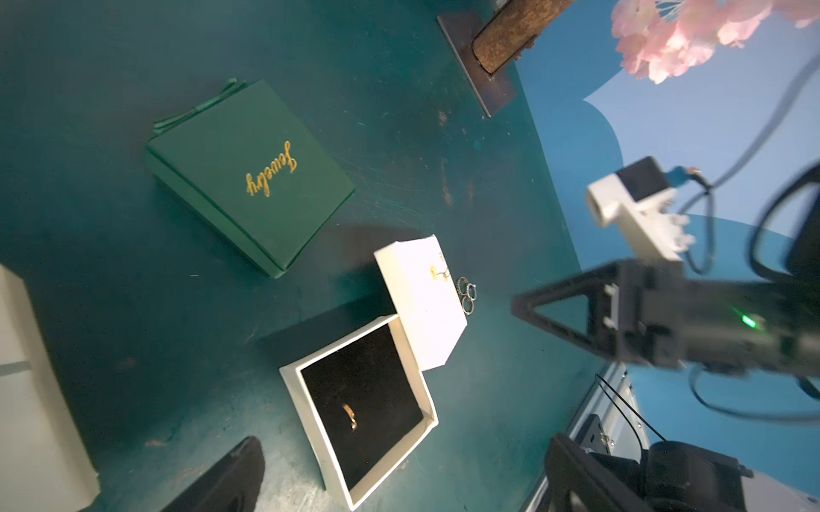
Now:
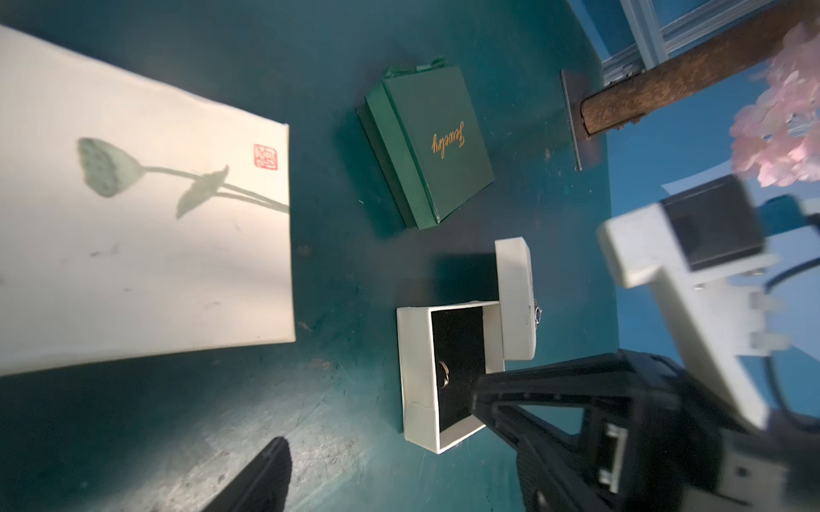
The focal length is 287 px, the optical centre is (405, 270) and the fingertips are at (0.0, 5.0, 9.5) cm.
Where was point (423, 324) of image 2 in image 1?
[301, 383]
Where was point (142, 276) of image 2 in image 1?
out of view
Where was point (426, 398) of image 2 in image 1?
[327, 457]
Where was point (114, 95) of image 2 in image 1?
out of view
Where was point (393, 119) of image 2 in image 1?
[181, 181]
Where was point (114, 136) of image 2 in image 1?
out of view
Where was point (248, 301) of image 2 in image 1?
out of view
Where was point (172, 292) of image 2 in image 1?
out of view
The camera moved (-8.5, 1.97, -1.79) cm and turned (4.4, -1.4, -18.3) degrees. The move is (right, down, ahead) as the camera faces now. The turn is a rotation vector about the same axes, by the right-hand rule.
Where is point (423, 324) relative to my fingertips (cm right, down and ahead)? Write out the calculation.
Match in image 1: (301, 383)
Lens distortion: small
Without the rotation = (301, 383) rotated by (-4.4, 1.4, 18.3) degrees = (272, 369)
Parallax in x = 272 - 423 = -151 px
Pixels from centre = 272 - 405 = -133 px
Depth = (focal length * move right - pixels from centre * move ahead) / parallax = (287 * (-8.5) - (-133) * (-1.79)) / (-151) = (-2439.5 - 238.07) / (-151) = -2677.57 / (-151) = 17.7 cm
Right of the camera: about 1.1 cm
Down from the camera: about 3.1 cm
Offset = (right, down, depth) - fingertips = (1.1, 3.1, 17.7) - (0.0, 5.0, 9.5) = (1.1, -1.9, 8.2) cm
Would closing now pinch that exact spot? no
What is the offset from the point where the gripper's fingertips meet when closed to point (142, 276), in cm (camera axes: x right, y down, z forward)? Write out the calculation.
Match in image 1: out of view, so can't triangulate
Estimated depth: about 8.9 cm
Right of the camera = (x - centre x) * depth / focal length = (142 - 405) * 8.9 / 287 = -8.2 cm
Down from the camera = (y - centre y) * depth / focal length = (276 - 270) * 8.9 / 287 = 0.2 cm
Offset = (right, down, depth) - fingertips = (-8.2, 0.2, 8.9) - (0.0, 5.0, 9.5) = (-8.2, -4.8, -0.6) cm
Would closing now pinch that exact spot? no
